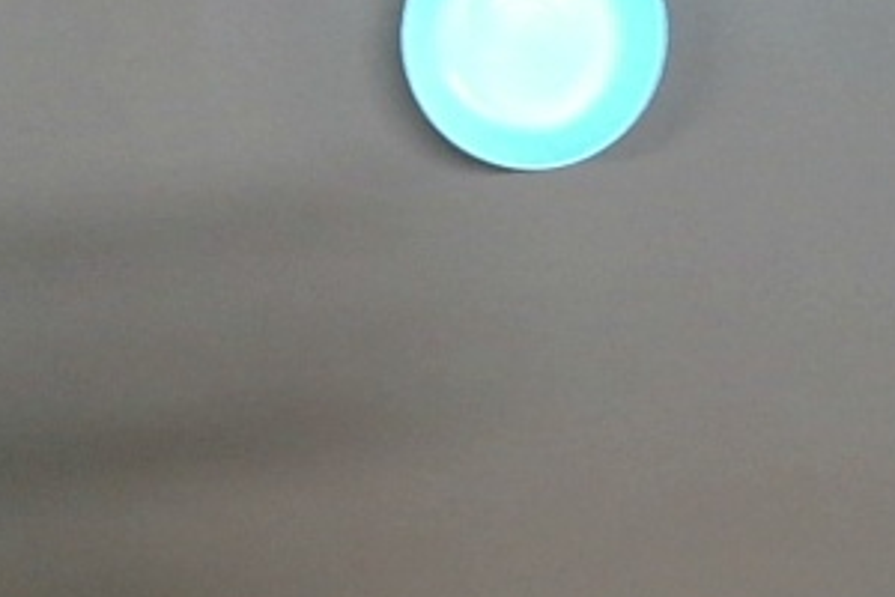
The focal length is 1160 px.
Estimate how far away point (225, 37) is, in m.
0.569
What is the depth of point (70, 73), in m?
0.571
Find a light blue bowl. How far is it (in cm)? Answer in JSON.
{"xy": [535, 4], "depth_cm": 56.2}
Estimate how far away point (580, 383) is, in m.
0.625
